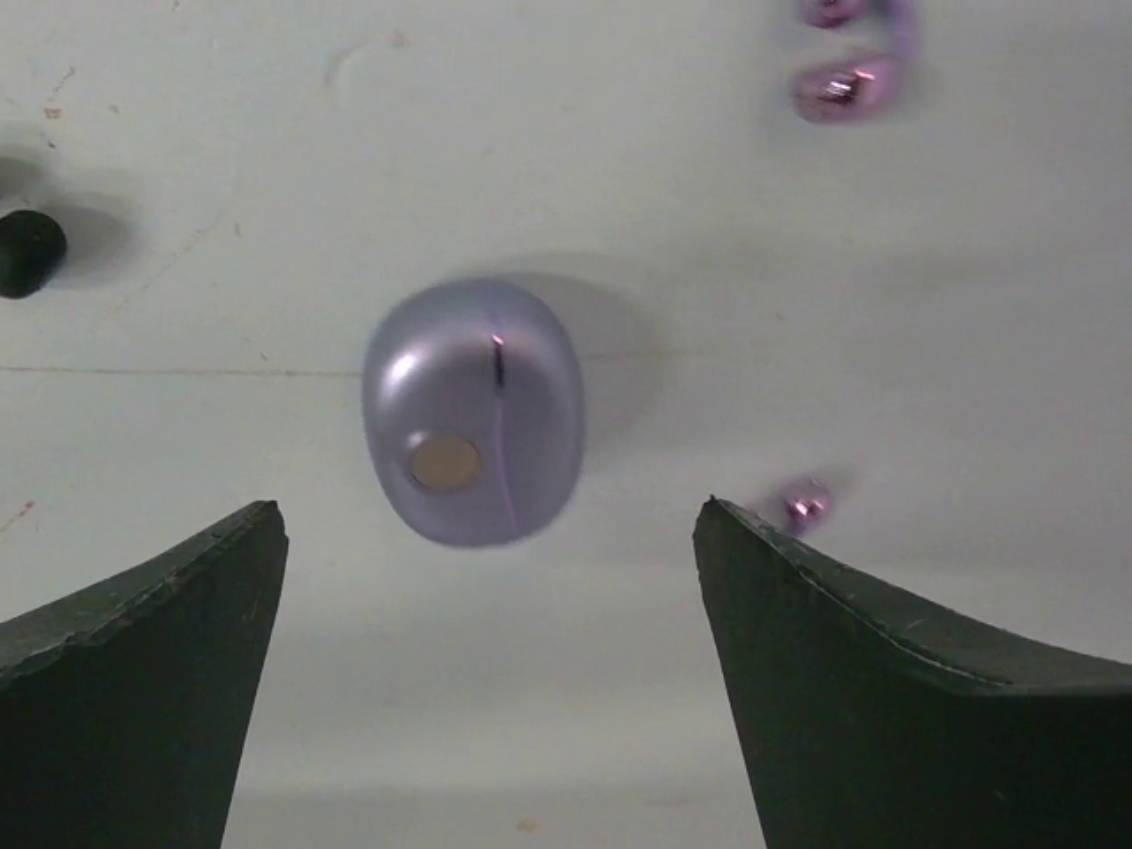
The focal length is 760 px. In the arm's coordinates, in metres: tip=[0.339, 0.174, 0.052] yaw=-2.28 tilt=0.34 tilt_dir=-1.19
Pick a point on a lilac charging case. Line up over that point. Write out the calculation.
Lilac charging case: pixel (473, 413)
Spot straight below the gripper: (476, 468)
Offset right in the image ~ 0.000 m
Offset up in the image ~ 0.013 m
Image right, in the arm's axes = (cos(yaw), sin(yaw)) = (cos(-2.28), sin(-2.28)) = (-0.651, -0.759)
Image up, in the arm's axes = (-sin(yaw), cos(yaw)) = (0.759, -0.651)
Move = offset right * image right + offset up * image up = 0.000 * (-0.651, -0.759) + 0.013 * (0.759, -0.651) = (0.010, -0.008) m
New position = tip + move = (0.339, 0.174) + (0.010, -0.008) = (0.349, 0.166) m
Length of the move = sqrt(0.010**2 + (-0.008)**2) = 0.013 m
Lined up to begin with (within 0.02 m)? 0.013 < 0.02, so yes
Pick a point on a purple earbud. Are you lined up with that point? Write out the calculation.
Purple earbud: pixel (846, 84)
Spot straight below the gripper: (476, 468)
Offset right in the image ~ 0.075 m
Offset up in the image ~ 0.072 m
Image right, in the arm's axes = (cos(yaw), sin(yaw)) = (cos(-2.28), sin(-2.28)) = (-0.651, -0.759)
Image up, in the arm's axes = (-sin(yaw), cos(yaw)) = (0.759, -0.651)
Move = offset right * image right + offset up * image up = 0.075 * (-0.651, -0.759) + 0.072 * (0.759, -0.651) = (0.006, -0.104) m
New position = tip + move = (0.339, 0.174) + (0.006, -0.104) = (0.345, 0.070) m
Length of the move = sqrt(0.006**2 + (-0.104)**2) = 0.104 m
Lined up (within 0.02 m)? 0.104 >= 0.02, so no
